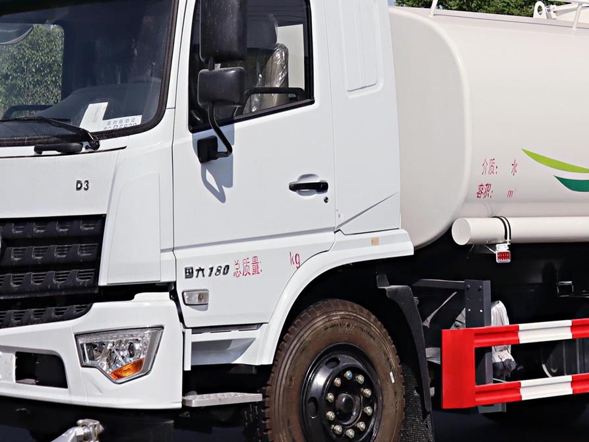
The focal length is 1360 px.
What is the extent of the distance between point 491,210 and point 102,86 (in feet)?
8.64

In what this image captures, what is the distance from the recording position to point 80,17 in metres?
7.50

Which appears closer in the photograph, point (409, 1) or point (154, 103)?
point (154, 103)

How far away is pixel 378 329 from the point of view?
783 cm

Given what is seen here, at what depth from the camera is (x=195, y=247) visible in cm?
707

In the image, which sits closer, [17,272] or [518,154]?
[17,272]

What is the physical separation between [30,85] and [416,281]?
2.69 metres

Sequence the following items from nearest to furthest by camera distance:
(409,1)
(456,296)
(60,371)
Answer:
(60,371) → (456,296) → (409,1)

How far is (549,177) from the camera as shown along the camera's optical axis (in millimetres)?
8758

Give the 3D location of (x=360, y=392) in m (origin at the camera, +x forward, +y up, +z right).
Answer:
(7.71, -0.97, 0.37)

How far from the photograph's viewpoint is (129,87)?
7173 millimetres

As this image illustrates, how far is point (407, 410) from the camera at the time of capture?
807 centimetres

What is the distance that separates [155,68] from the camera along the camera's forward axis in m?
7.11

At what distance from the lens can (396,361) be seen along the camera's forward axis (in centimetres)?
789

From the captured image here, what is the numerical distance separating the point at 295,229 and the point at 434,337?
1.50 meters

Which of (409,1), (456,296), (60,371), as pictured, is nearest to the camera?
(60,371)

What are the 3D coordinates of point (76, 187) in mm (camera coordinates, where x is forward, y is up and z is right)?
(6990, 174, -1103)

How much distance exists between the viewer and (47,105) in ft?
24.3

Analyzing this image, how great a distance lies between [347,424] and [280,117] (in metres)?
1.75

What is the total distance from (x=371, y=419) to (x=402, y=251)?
101cm

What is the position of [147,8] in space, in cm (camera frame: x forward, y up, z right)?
(727, 113, -78)

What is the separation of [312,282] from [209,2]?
173 cm
